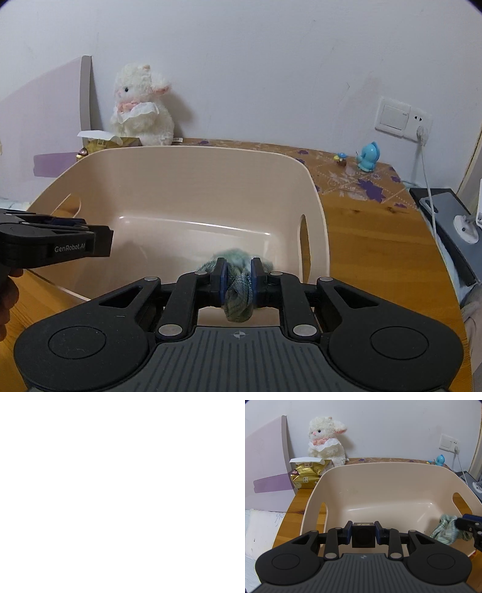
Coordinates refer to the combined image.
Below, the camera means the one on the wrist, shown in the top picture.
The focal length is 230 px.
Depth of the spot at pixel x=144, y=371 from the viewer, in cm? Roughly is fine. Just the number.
4
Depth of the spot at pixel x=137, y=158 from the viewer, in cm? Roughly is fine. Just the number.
28
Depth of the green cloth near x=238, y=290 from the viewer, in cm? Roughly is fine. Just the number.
12
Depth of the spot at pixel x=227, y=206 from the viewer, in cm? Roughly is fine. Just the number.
31
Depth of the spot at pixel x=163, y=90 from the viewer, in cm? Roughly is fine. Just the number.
45
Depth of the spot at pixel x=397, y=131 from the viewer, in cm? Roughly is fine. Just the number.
47
